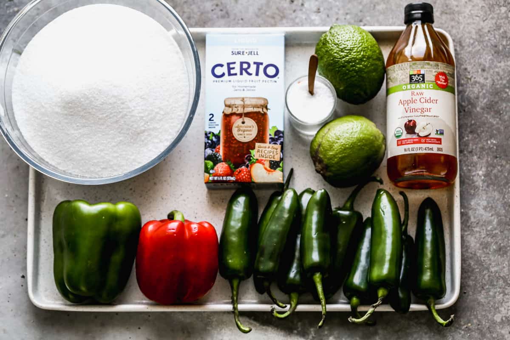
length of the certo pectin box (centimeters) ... 14.2
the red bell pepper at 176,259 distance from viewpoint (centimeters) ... 70.8
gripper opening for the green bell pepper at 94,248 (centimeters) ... 7.7
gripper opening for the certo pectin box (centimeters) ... 7.3
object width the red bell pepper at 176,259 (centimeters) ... 7.7
